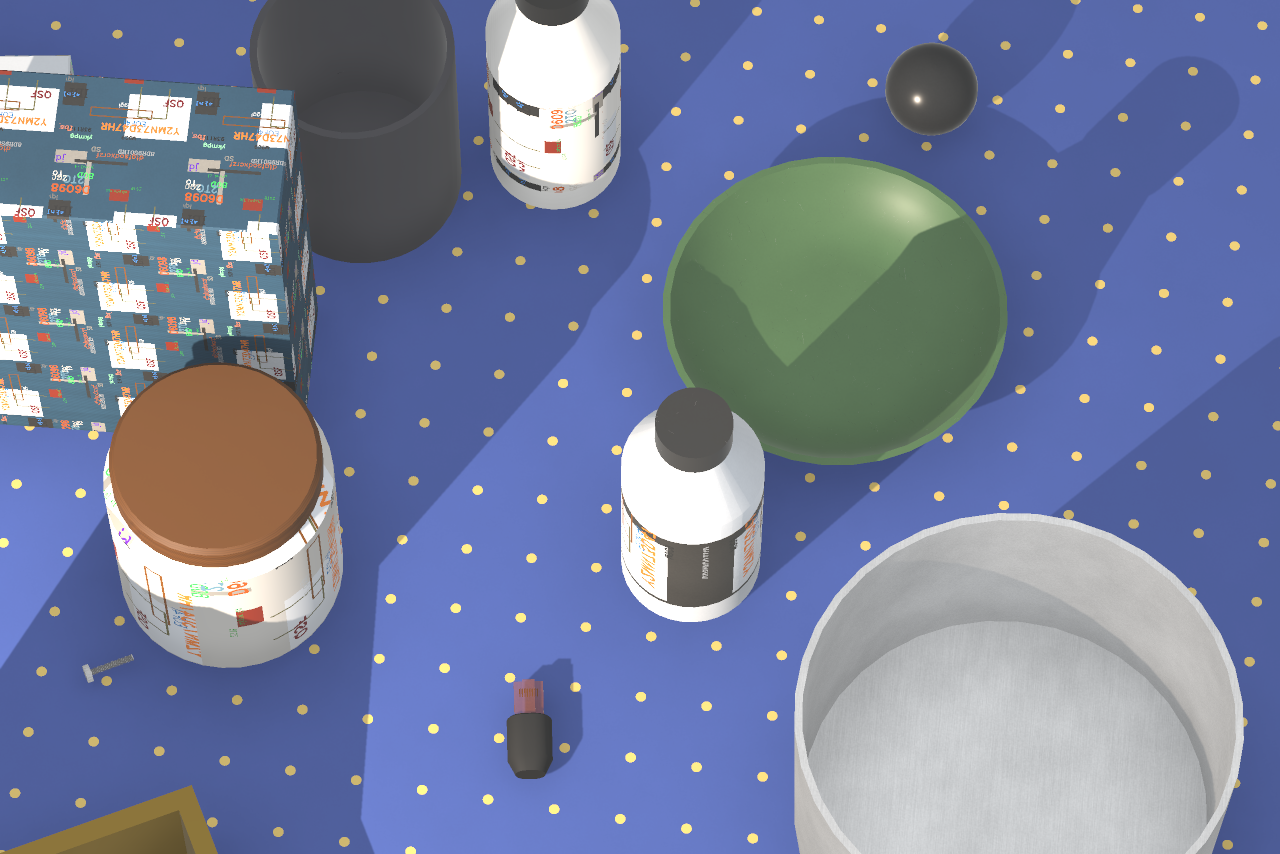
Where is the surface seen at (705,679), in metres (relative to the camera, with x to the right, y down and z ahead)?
(0.026, 0.100, 2.265)

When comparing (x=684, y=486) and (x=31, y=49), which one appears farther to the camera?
(x=31, y=49)

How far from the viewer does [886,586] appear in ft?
7.240

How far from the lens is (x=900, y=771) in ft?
7.361

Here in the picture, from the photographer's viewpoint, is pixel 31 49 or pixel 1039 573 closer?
pixel 1039 573

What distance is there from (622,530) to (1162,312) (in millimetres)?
253

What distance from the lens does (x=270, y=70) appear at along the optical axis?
7.575 ft

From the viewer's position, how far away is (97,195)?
2.146 m

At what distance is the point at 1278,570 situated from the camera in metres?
2.286

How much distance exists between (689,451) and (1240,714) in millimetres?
231

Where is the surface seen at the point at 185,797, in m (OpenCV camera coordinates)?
(-0.174, 0.142, 2.190)

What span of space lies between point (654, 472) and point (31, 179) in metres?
0.263

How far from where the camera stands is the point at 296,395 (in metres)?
2.199

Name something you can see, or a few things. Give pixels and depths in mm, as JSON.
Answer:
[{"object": "jar", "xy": [224, 515], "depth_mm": 2176}, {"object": "bowl", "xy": [836, 309], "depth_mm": 2331}]

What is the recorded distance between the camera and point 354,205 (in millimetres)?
2298

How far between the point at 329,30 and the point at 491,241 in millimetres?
110

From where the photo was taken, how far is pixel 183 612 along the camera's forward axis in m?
2.217
